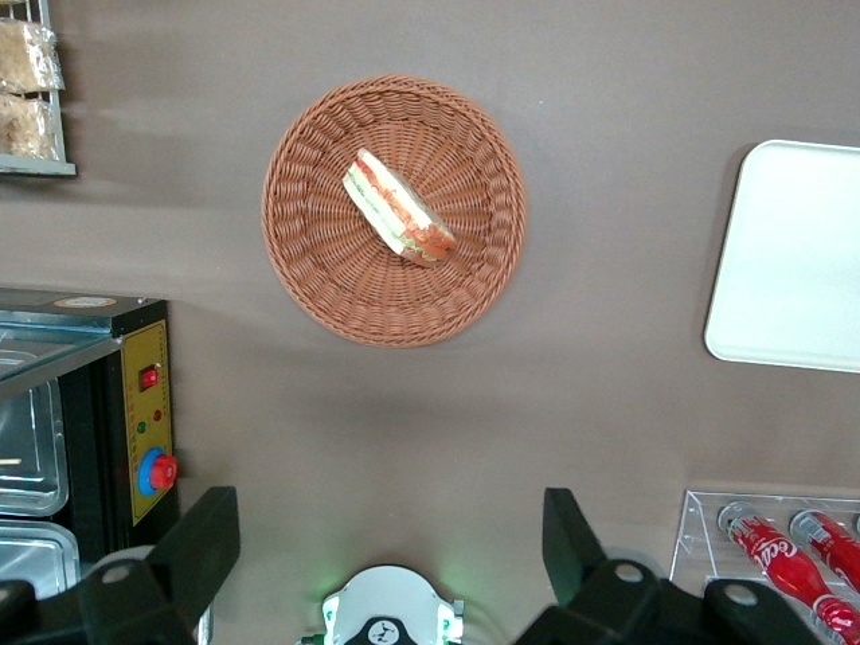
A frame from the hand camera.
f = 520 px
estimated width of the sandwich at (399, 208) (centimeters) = 5
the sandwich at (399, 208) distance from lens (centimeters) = 52
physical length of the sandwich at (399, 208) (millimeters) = 146
